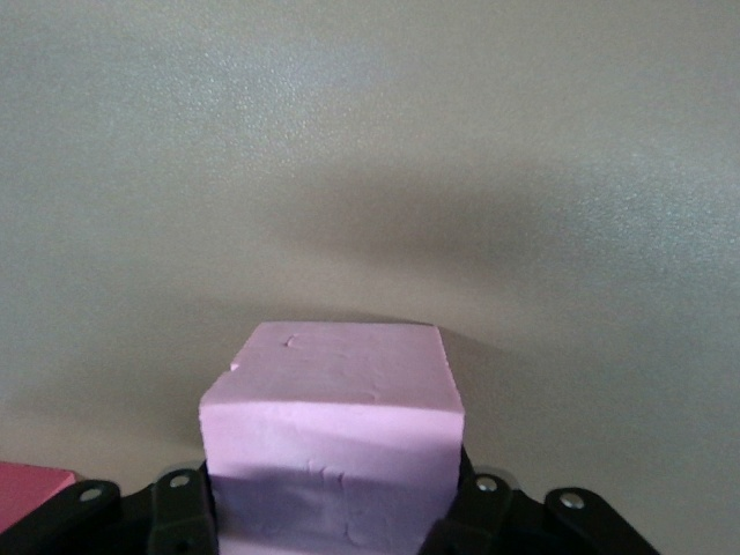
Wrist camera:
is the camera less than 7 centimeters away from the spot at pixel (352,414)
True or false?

false

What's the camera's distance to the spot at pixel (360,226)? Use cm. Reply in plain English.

It's about 15.3 centimeters away.

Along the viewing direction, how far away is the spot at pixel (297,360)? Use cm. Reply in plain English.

Around 13.1 centimeters.

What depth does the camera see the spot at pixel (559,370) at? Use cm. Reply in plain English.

16.3 centimeters.

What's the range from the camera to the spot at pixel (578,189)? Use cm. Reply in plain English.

The spot at pixel (578,189) sits about 14.7 centimeters away.

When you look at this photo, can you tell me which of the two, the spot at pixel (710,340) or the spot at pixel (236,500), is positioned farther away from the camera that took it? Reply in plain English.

The spot at pixel (710,340) is deeper.

